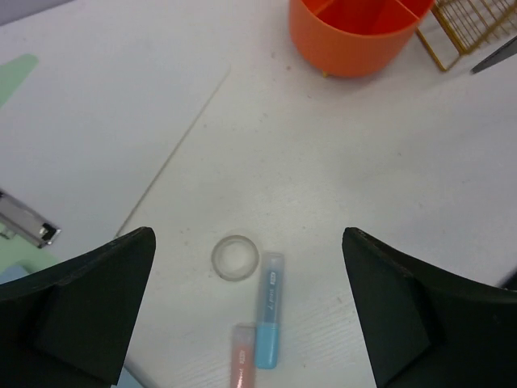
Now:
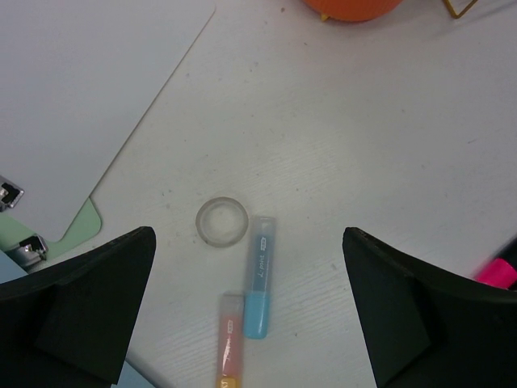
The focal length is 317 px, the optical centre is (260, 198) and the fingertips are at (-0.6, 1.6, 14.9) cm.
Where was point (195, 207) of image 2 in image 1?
[211, 244]
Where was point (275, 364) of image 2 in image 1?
out of view
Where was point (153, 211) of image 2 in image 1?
[172, 247]
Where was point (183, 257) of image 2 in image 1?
[200, 291]
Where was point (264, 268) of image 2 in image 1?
[274, 301]
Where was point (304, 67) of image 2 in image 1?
[309, 117]
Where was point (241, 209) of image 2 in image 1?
[252, 246]
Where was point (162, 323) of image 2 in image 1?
[179, 354]
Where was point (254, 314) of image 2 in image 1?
[265, 344]
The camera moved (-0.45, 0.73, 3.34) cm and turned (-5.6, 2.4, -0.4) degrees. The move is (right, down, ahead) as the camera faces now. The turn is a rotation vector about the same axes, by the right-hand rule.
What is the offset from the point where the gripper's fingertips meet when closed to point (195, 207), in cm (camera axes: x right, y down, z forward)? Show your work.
Match in image 1: (211, 244)
Lens distortion: small
Without the rotation = (211, 244) rotated by (5.6, -2.4, 0.4) degrees = (198, 213)
Parallax in y = 213 - 207 = 6 px, too small to triangulate
Estimated depth ~ 32.5 cm
Right of the camera = (x - centre x) * depth / focal length = (195 - 260) * 32.5 / 317 = -6.7 cm
Down from the camera = (y - centre y) * depth / focal length = (207 - 198) * 32.5 / 317 = 0.9 cm
Offset = (right, down, depth) - fingertips = (-6.7, 0.9, 32.5) - (-0.6, 1.6, 14.9) = (-6.1, -0.7, 17.6) cm
Between the fingers? no
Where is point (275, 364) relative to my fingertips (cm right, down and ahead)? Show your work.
Match in image 1: out of view, so can't triangulate
Estimated depth ~ 31.3 cm
Right of the camera ~ 1.5 cm
Down from the camera ~ 16.6 cm
Offset = (right, down, depth) - fingertips = (1.5, 16.6, 31.3) - (-0.6, 1.6, 14.9) = (2.1, 15.0, 16.4) cm
Between the fingers? no
